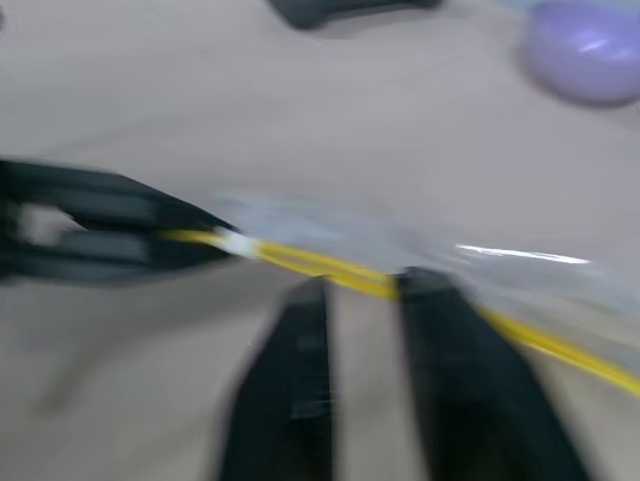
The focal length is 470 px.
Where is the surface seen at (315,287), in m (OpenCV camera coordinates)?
(-0.001, 0.009, 0.091)

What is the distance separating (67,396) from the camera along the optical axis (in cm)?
19.8

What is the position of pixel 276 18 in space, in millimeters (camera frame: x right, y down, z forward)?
(-48, -248, 526)

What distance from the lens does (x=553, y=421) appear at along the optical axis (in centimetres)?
6.5

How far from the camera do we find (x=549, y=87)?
0.467 m

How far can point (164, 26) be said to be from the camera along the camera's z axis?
0.479 metres

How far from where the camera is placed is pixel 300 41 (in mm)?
493

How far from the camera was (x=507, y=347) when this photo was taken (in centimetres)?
7.3

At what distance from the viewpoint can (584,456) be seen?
0.062m

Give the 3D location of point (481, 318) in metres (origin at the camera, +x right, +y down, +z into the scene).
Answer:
(0.027, 0.013, 0.078)

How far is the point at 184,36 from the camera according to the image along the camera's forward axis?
0.469 meters

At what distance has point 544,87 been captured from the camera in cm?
46.6
